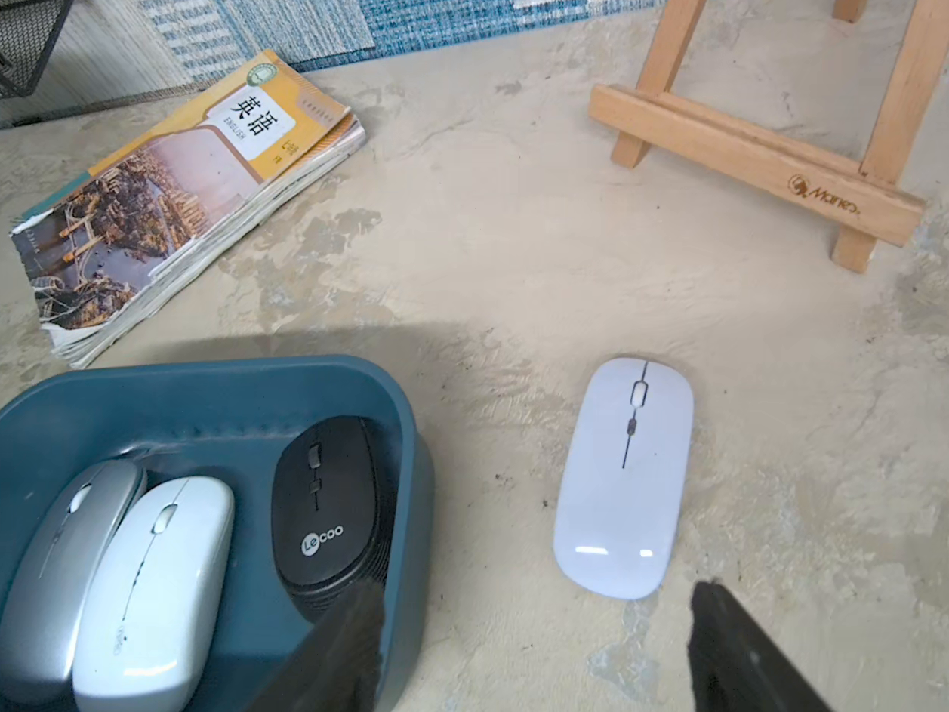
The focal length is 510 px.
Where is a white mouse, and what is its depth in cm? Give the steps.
Location: (624, 479)
Edge pixels: (565, 466), (683, 489)
Span in the image = √((683 − 565)² + (489 − 466)²) = 120 px
Real span ≈ 5.7 cm
Depth = focal length × real span / span in the image = 510 × 5.7 / 120 = 24.2 cm
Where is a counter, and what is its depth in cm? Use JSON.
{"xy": [919, 466], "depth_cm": 24.9}
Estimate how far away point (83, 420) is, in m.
0.30
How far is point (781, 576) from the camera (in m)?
0.24
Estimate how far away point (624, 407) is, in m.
0.26
